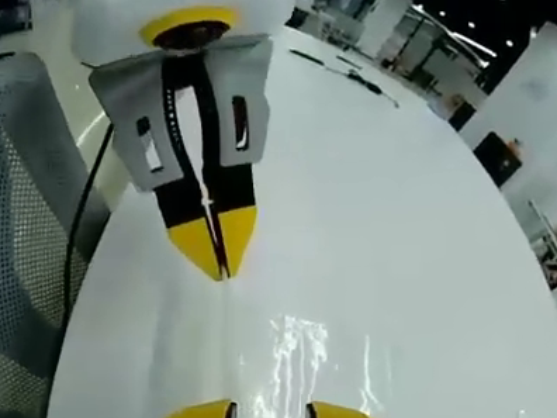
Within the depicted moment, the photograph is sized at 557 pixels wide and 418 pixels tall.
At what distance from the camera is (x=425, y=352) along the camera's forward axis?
275 mm

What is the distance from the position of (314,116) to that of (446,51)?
5.226 m

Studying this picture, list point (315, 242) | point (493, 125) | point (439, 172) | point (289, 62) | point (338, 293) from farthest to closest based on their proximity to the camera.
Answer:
point (493, 125) → point (289, 62) → point (439, 172) → point (315, 242) → point (338, 293)

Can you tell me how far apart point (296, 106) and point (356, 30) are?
489.8cm

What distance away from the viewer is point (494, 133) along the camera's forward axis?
6.204 feet

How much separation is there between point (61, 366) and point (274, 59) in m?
0.798

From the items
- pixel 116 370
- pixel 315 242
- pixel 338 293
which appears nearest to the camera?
pixel 116 370

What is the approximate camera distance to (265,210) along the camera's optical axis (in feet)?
1.038

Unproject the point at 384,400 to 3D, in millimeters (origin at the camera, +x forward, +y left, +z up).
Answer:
(217, -101, -171)

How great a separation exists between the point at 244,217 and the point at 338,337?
157mm

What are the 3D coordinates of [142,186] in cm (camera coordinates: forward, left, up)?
(13.9, 6.8, 1.3)

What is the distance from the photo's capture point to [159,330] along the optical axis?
188 mm

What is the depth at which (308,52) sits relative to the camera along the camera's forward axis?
982mm

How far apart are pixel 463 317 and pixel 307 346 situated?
0.276 metres

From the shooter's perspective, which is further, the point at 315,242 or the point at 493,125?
the point at 493,125

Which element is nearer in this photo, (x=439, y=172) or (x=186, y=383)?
(x=186, y=383)

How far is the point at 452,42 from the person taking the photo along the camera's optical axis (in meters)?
3.898

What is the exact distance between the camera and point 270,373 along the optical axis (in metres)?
0.199

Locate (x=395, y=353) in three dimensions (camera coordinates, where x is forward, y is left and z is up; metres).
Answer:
(0.258, -0.122, -0.143)

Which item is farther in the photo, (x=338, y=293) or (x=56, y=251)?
(x=338, y=293)

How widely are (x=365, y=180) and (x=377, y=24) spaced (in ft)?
16.901

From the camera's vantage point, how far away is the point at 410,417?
21.3cm

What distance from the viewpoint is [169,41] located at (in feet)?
0.229
